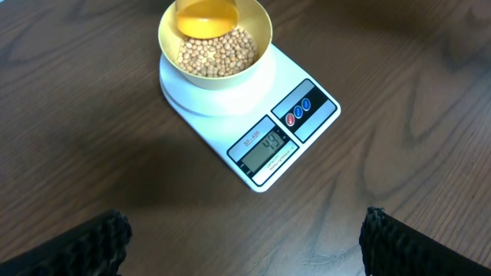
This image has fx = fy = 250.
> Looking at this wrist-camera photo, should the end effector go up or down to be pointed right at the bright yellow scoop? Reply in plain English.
Move the hand up.
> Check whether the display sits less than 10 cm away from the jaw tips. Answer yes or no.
No.
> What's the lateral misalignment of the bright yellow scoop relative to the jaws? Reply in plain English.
From here, 4.2 cm to the left.
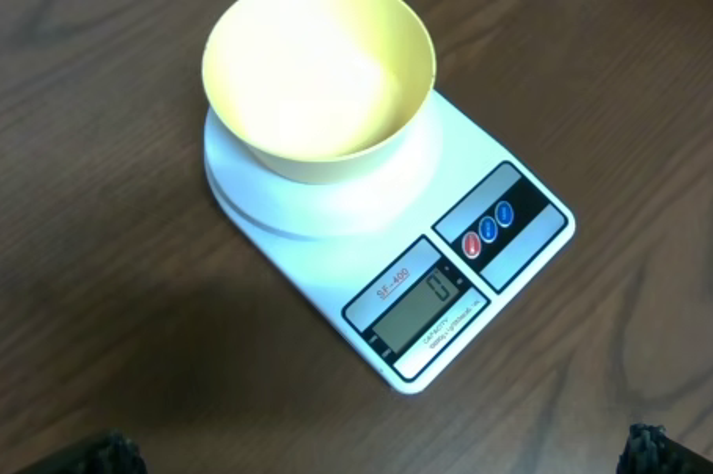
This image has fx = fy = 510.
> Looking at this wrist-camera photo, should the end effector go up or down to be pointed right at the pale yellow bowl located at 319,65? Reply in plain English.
Move the hand up.
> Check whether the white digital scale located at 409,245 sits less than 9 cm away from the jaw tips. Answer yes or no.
No.
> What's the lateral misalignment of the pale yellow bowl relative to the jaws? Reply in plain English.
From here, 3.9 cm to the left.
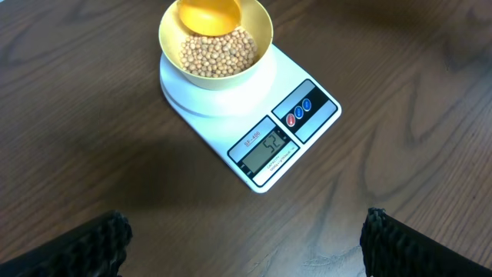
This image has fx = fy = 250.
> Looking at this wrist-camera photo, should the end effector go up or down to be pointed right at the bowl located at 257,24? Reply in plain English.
Move the hand up.
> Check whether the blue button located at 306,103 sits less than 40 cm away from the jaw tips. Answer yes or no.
Yes.
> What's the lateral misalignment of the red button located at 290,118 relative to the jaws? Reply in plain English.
From here, 5.2 cm to the right.
